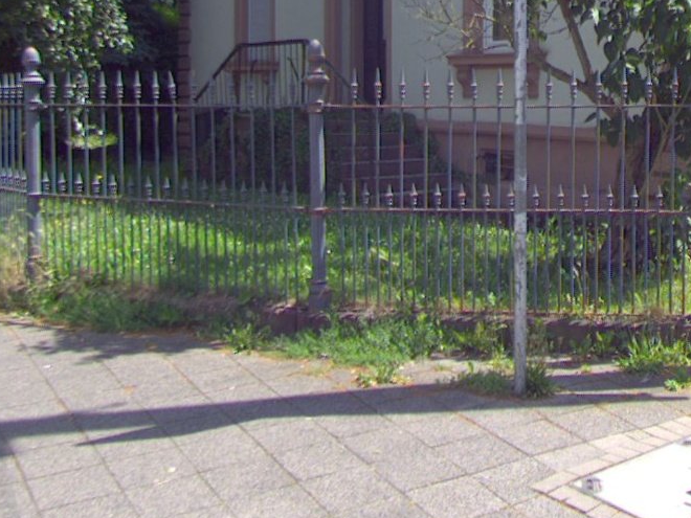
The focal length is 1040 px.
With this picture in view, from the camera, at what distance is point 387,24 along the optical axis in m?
13.6

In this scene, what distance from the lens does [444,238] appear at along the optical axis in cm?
810

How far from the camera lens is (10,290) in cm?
714

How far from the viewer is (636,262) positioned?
7.15m

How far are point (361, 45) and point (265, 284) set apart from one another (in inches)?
366

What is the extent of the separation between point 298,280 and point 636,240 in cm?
236

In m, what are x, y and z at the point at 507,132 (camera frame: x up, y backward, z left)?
(1.40, -11.84, -1.88)

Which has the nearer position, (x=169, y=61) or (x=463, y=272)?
(x=463, y=272)

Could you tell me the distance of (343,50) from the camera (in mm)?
15077

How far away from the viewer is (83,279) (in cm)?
700

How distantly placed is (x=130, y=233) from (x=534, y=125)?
497cm

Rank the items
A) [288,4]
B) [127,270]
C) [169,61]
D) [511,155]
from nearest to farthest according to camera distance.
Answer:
[127,270] → [511,155] → [288,4] → [169,61]

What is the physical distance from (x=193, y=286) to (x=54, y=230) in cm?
228

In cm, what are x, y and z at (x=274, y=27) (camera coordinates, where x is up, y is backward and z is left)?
(347, -1623, 108)

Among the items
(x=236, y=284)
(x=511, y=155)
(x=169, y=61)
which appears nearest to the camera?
(x=236, y=284)

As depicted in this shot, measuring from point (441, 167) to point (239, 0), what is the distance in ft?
19.8

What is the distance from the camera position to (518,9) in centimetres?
781

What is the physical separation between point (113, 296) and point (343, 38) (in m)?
9.06

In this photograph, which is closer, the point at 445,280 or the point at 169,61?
the point at 445,280

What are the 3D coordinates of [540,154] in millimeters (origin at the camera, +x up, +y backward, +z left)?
(1117, -11446, -2188)

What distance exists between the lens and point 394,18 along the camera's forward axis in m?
13.5

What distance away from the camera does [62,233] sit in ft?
27.8
